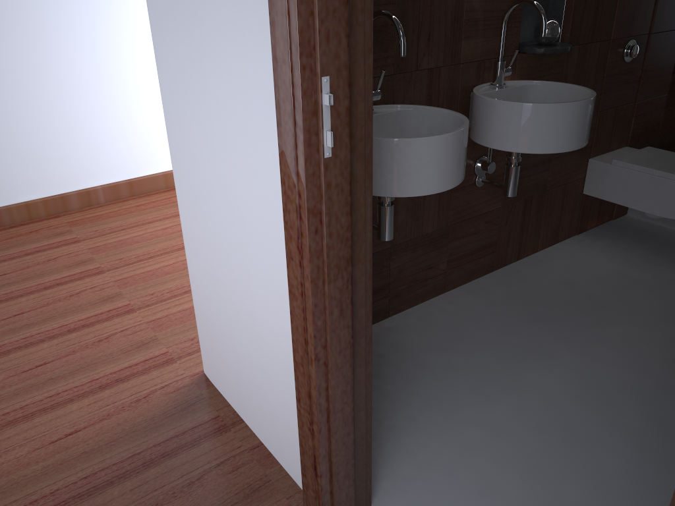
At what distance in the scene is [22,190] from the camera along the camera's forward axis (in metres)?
3.29

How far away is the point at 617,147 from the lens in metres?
2.94

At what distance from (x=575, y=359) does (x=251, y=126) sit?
4.88 ft

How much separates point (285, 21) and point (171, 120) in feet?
2.60

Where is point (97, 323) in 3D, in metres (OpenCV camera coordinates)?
(-0.97, 0.29, 2.36)

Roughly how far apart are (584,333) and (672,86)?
1.61 m

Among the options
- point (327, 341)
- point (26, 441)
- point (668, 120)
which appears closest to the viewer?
point (327, 341)

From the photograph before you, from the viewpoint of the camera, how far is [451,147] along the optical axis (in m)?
1.61

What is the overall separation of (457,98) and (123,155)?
224cm

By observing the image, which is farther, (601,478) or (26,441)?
(26,441)

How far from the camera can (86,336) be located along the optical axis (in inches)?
89.9

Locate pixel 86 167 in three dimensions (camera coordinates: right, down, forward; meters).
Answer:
(-1.48, -0.51, 3.45)

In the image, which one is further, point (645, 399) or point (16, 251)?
point (16, 251)

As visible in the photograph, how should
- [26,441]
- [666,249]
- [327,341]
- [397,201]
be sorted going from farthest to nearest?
[666,249]
[397,201]
[26,441]
[327,341]

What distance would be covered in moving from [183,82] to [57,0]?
84.0 inches

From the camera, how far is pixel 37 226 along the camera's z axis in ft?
10.7

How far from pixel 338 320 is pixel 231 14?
0.65m

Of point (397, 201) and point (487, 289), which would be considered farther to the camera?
point (487, 289)

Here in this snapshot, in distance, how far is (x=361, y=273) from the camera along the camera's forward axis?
3.98 feet

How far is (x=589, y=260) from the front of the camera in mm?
2762

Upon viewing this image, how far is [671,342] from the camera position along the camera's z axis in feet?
7.11

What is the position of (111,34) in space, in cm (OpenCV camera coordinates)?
(-127, -123, 328)

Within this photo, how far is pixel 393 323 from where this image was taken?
2.32m
